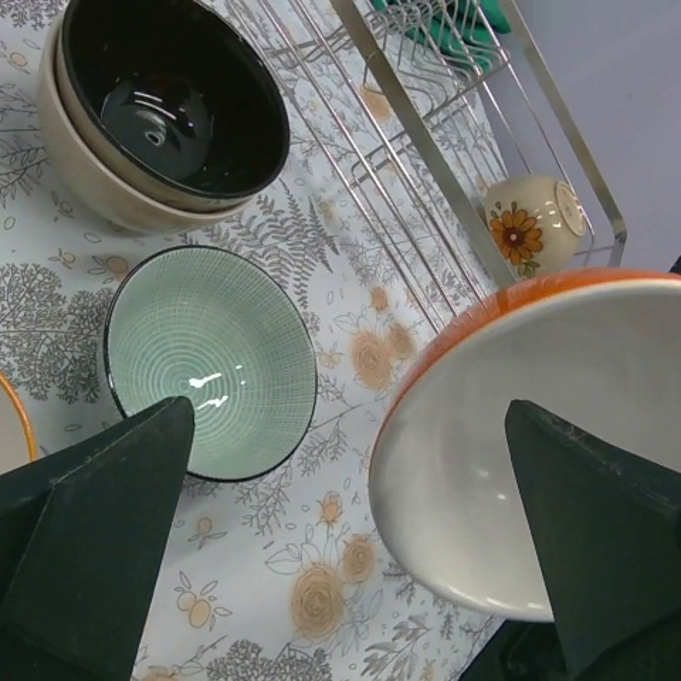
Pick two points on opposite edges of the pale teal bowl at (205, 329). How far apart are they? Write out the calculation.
Actual size ≈ 11.0 cm
Edge pixels: (123, 281), (301, 437)
Apparent size = sqrt((301 - 123)^2 + (437 - 281)^2) = 237 px
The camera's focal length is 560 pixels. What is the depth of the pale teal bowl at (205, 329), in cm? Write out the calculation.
Depth = focal length * actual size / apparent size = 560 * 11.0 / 237 = 26.0 cm
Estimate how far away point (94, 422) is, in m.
0.26
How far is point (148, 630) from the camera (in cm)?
25.5
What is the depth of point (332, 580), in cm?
33.8
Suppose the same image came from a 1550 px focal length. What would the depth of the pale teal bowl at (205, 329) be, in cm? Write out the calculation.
Depth = focal length * actual size / apparent size = 1550 * 11.0 / 237 = 71.9 cm
